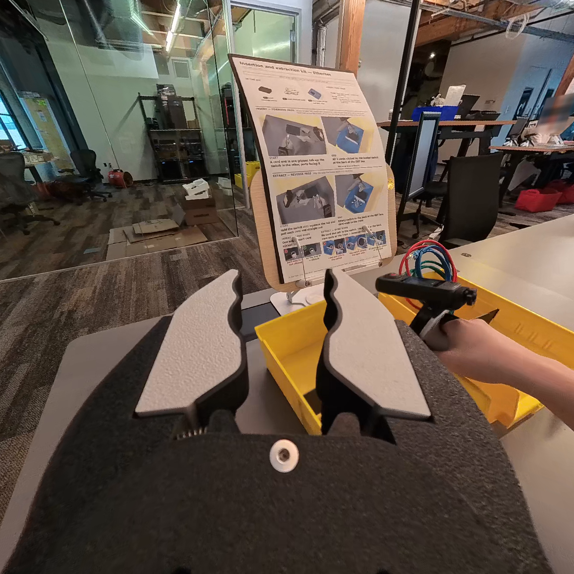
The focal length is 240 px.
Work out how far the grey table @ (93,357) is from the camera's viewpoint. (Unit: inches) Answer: Its depth is about 19.6 in.
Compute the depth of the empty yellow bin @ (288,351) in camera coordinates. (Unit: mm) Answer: Close to 491 mm.
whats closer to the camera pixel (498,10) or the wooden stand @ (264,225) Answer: Going with the wooden stand @ (264,225).
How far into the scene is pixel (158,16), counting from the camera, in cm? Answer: Roughly 412.6 cm.
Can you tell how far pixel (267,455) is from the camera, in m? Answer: Pixel (267,455) sits about 0.050 m away.
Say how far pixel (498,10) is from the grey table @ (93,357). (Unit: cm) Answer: roughly 787.7 cm
